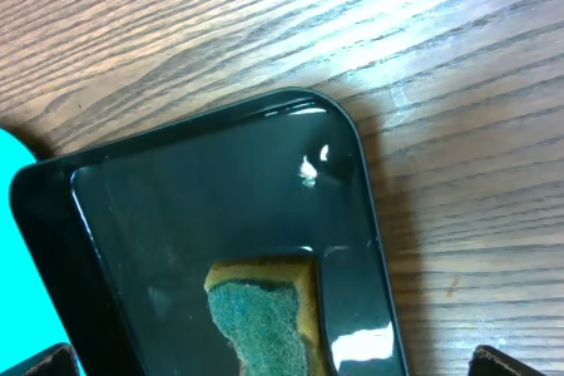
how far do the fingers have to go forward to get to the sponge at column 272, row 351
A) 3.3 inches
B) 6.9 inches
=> A)
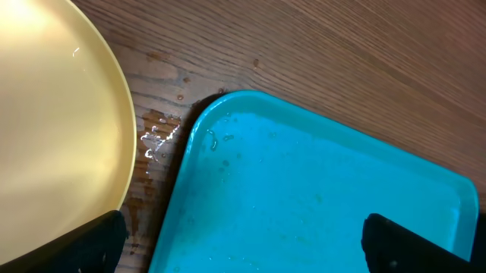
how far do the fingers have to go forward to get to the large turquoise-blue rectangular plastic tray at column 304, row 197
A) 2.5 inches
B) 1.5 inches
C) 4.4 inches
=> C)
